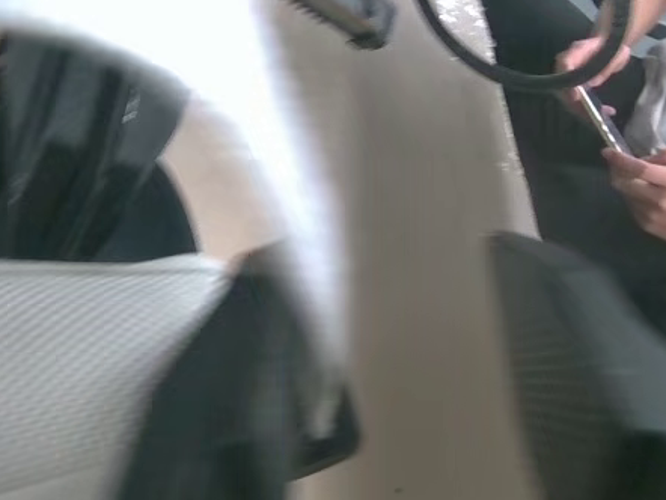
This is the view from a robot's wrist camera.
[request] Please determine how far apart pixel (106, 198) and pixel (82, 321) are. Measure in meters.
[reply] 0.029 m.
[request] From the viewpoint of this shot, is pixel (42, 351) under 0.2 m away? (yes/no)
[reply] Yes.
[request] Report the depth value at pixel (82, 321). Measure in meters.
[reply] 0.092 m.
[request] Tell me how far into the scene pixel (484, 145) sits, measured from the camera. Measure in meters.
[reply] 0.257 m.
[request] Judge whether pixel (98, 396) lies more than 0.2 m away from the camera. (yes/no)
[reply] No.
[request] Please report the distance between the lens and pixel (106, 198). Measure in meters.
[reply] 0.112 m.
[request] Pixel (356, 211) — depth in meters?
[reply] 0.207 m.
